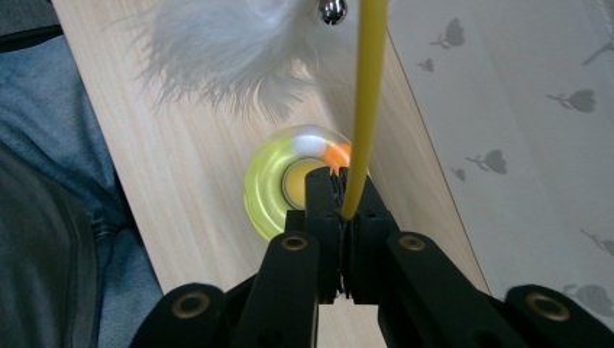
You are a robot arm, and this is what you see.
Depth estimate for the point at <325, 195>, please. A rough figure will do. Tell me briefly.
From the viewpoint of this photo, the point at <325, 195> is 10 cm away.
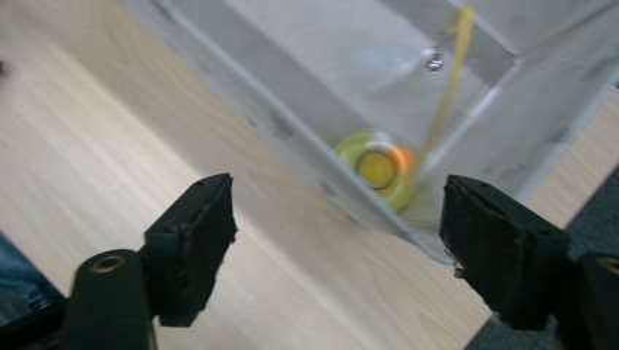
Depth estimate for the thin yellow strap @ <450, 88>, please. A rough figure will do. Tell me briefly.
From the viewpoint of this photo, the thin yellow strap @ <450, 88> is 36 cm away.
